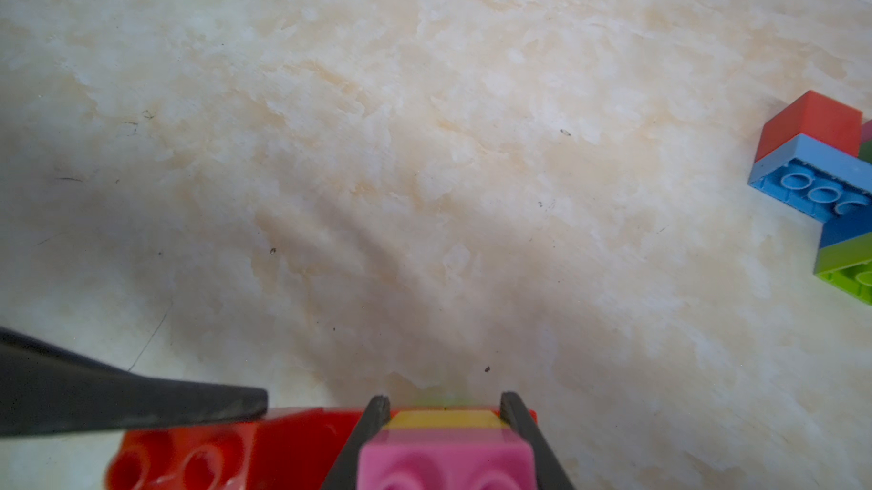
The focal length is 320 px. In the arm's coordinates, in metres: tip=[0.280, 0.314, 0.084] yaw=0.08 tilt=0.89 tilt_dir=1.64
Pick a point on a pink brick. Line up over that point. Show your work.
Pink brick: pixel (447, 482)
Going straight down, the gripper lands at: (448, 414)
Gap right in the image ~ -0.001 m
Gap up in the image ~ -0.007 m
Image right, in the arm's axes = (cos(yaw), sin(yaw)) = (cos(0.08), sin(0.08)) = (0.997, 0.080)
Image up, in the arm's axes = (-sin(yaw), cos(yaw)) = (-0.080, 0.997)
Move = gap right * image right + gap up * image up = -0.001 * (0.997, 0.080) + (-0.007) * (-0.080, 0.997) = (0.000, -0.007) m
New position = tip + move = (0.280, 0.314) + (0.000, -0.007) = (0.280, 0.307) m
Length of the move = sqrt(0.000**2 + (-0.007)**2) = 0.007 m
Lined up before moving (within 0.02 m)? 0.007 < 0.02, so yes
